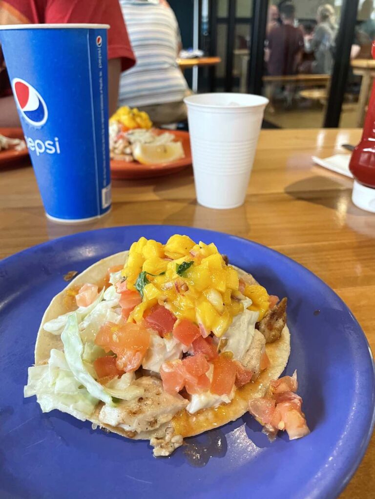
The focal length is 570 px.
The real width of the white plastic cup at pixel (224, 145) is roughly 0.061m.
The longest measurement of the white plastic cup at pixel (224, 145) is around 0.108m.
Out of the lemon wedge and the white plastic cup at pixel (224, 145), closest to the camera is the white plastic cup.
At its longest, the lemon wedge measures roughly 0.056m.
